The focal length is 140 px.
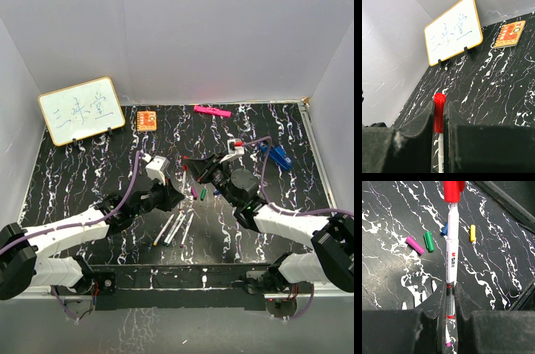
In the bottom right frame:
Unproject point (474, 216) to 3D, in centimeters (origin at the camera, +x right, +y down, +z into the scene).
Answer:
(7.0, -13.9, 38.0)

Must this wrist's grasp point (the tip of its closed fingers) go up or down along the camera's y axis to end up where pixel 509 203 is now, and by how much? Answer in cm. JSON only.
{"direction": "up", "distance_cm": 5.9}

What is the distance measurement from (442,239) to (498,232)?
189 mm

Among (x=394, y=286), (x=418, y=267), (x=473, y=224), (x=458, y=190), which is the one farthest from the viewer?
(x=473, y=224)

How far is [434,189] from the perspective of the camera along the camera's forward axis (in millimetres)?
340

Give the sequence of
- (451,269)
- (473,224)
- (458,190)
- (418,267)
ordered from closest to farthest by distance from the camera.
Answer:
(458,190), (451,269), (418,267), (473,224)

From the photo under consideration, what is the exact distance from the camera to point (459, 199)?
3.75 inches

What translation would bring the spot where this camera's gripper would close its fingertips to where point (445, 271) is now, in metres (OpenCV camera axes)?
(-0.009, -0.012, 0.156)

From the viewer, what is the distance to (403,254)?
10.72 inches

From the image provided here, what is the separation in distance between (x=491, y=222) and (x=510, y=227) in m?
0.08

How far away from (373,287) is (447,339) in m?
0.16

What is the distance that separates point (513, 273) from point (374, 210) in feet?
1.22

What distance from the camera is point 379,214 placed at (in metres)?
0.27

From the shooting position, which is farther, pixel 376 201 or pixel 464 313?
pixel 376 201

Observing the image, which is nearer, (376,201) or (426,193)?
(376,201)

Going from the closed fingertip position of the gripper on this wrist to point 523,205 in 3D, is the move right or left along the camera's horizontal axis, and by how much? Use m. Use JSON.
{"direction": "right", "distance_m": 0.047}

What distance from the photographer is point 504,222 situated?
434 mm

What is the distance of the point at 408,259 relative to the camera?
274 mm

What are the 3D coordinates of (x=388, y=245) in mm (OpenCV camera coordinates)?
(-111, -40, 263)

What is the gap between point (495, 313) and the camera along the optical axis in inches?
1.31

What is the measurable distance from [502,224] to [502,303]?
0.24 meters

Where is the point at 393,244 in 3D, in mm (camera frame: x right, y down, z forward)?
(-103, -43, 268)

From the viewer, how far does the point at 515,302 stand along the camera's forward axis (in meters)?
0.38

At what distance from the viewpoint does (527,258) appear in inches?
17.64

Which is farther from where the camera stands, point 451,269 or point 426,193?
point 426,193

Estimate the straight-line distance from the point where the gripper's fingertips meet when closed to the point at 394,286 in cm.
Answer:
14.4

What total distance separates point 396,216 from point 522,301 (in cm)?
38.4
